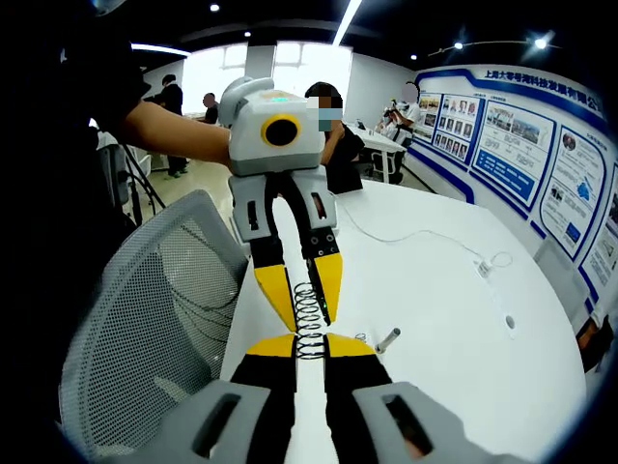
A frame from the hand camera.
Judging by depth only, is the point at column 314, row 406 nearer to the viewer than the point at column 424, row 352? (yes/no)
Yes
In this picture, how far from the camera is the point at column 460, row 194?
93.3 in
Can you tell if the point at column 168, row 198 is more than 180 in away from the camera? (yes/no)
No
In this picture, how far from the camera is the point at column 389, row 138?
93.3 in
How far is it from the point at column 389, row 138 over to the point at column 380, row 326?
107.3 in
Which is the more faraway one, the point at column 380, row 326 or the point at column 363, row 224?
The point at column 363, row 224
